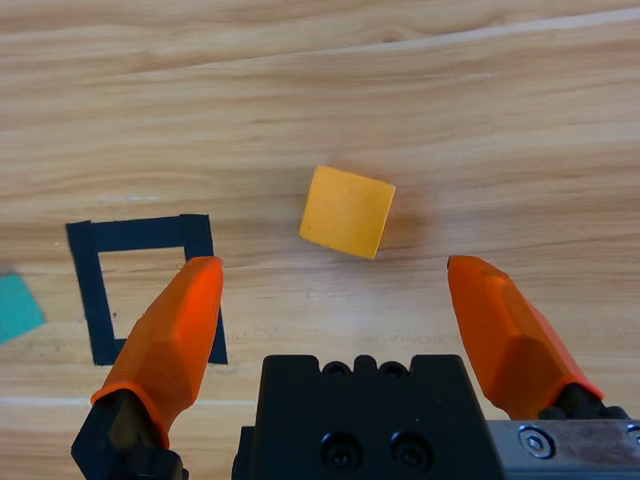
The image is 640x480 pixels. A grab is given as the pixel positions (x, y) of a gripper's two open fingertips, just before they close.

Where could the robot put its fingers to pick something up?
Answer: [[295, 192], [403, 221]]

